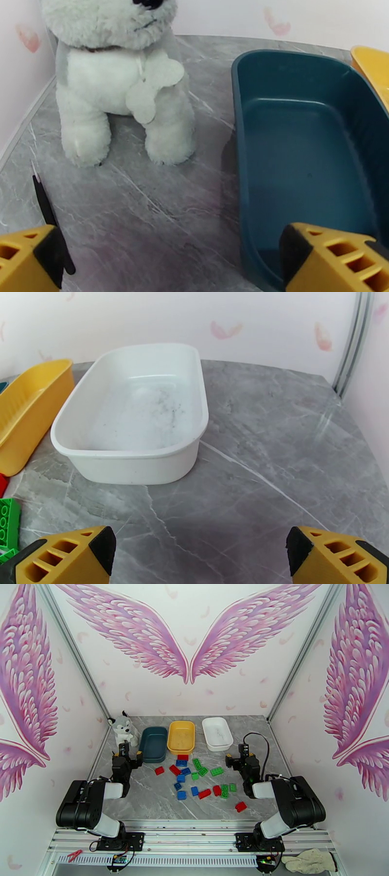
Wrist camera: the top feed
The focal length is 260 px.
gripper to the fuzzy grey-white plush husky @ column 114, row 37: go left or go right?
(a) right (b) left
(b) left
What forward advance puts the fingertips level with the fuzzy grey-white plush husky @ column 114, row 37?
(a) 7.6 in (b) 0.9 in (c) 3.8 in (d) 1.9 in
(c) 3.8 in
